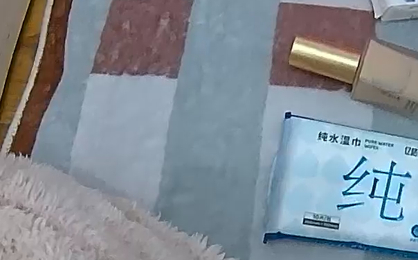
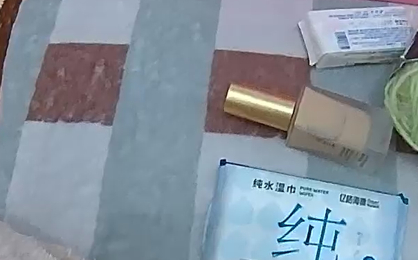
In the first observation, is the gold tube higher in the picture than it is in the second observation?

yes

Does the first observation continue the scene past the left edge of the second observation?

yes

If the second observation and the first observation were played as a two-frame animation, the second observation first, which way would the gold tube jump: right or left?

right

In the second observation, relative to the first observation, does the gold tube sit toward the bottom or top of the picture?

bottom

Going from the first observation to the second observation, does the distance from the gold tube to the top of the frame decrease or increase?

increase

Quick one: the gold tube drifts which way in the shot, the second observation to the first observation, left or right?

right

